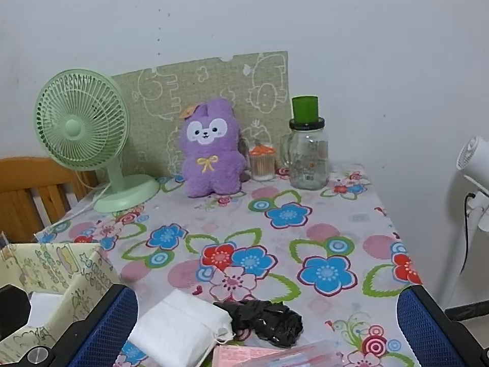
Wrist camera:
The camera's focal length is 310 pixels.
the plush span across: 12 cm.
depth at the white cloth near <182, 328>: 27 cm.
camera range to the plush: 65 cm.
